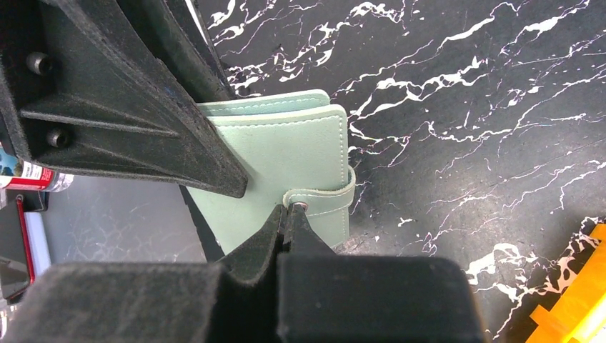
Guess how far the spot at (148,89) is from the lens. 3.9 in.
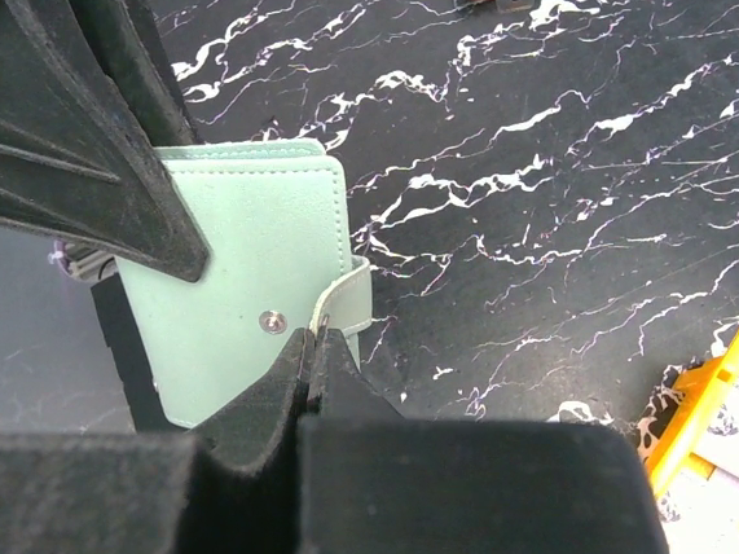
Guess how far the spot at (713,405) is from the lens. 12.6 in.
